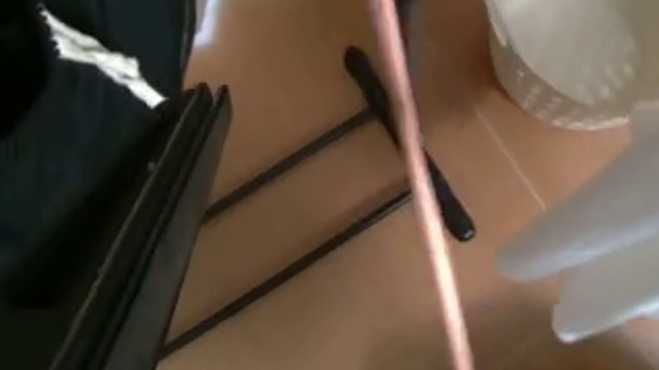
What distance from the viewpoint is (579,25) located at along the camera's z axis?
1.191 metres

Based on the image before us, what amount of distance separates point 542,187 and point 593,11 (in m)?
0.344

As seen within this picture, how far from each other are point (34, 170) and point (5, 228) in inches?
1.06

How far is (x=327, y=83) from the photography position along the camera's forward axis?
4.106 ft

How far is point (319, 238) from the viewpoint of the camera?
1222 millimetres

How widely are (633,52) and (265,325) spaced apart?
2.692 feet

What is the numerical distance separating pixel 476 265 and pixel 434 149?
8.58 inches

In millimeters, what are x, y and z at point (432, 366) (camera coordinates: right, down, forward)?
(179, 309, 1176)

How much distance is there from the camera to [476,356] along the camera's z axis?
1.161 m

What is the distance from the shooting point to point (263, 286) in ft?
3.989

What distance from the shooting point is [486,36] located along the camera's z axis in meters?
1.228

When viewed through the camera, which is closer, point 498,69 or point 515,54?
point 515,54

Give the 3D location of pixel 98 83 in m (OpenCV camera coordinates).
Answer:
(-0.120, -0.054, 0.372)

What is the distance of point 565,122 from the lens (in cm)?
115.0

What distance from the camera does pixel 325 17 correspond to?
4.154 feet

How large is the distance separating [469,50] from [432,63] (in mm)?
74

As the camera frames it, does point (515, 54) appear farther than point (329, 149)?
No

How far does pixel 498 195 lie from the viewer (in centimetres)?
119.9

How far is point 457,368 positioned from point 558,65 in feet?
1.860

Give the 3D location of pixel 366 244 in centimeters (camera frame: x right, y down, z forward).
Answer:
(6.8, 10.3, 121.2)
